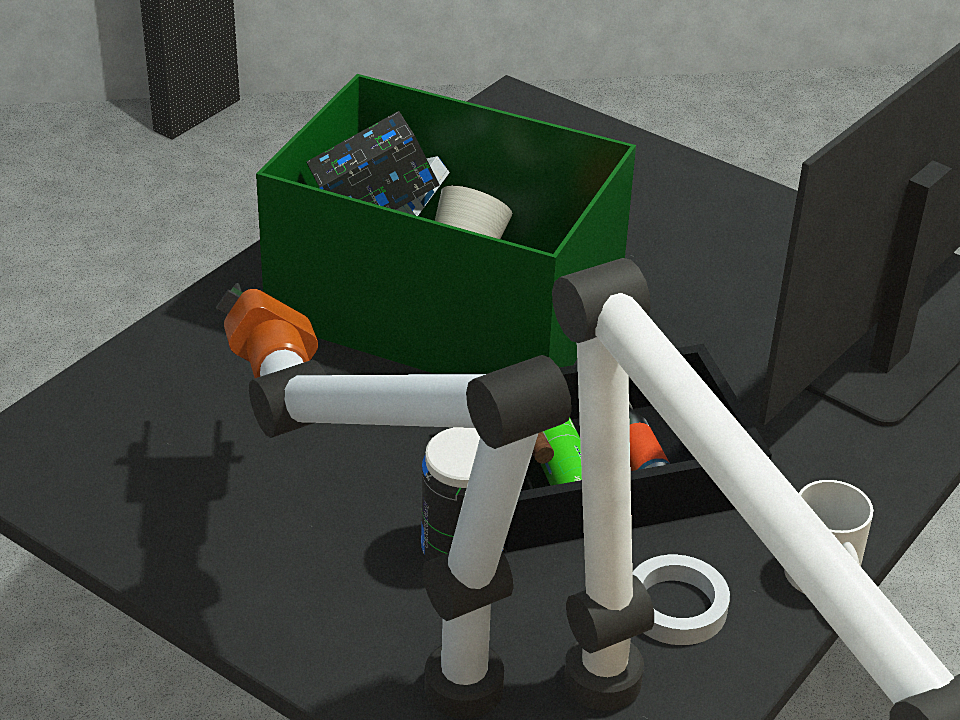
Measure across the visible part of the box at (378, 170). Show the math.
True span ≈ 11.4 cm
Opposite edges: (337, 193), (420, 147)
Apparent span = sqrt((420 - 337)^2 + (193 - 147)^2) = 95 px
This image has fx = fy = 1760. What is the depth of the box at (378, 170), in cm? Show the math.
Distance from the camera = focal length * true span / apparent span = 1760 * 11.4 / 95 = 211.2 cm
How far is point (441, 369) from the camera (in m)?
2.13
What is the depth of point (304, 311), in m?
2.17
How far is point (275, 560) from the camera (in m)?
1.89
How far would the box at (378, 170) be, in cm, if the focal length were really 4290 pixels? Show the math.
Distance from the camera = focal length * true span / apparent span = 4290 * 11.4 / 95 = 514.8 cm
